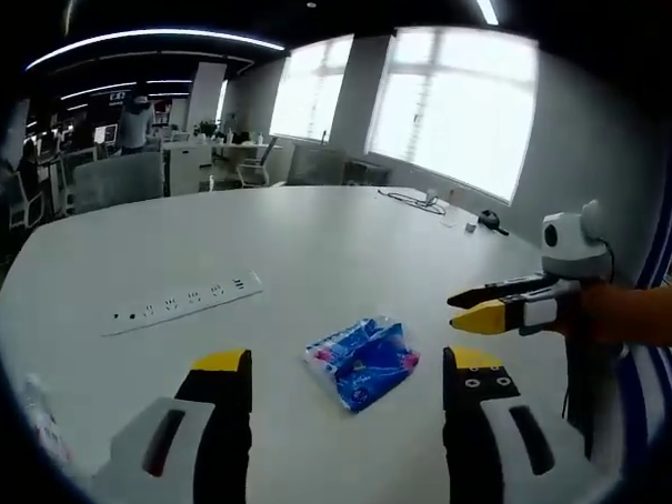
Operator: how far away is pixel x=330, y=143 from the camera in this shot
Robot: about 2944 millimetres
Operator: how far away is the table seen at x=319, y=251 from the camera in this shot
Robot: about 538 millimetres
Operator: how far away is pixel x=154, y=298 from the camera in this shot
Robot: about 289 millimetres
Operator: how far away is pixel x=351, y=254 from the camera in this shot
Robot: about 556 millimetres
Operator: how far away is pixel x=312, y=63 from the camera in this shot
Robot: about 2920 millimetres
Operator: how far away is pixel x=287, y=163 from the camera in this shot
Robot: about 3635 millimetres
